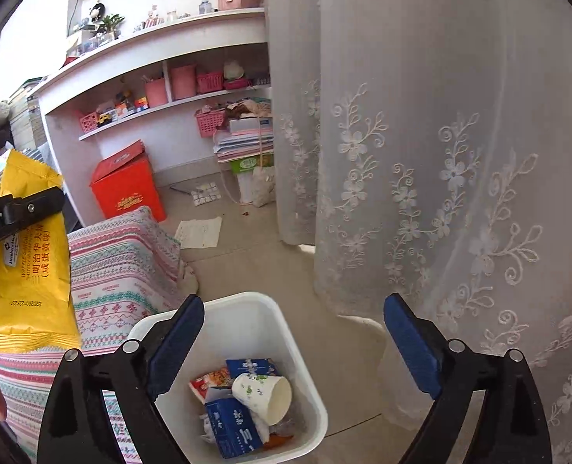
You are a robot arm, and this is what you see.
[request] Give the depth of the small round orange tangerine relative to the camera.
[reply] There isn't a small round orange tangerine in this view.
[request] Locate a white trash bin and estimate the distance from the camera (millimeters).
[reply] [233, 303], 309mm
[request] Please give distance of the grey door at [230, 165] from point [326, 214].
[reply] I can't see the grey door here.
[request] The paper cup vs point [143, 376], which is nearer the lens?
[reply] Point [143, 376], it seems.
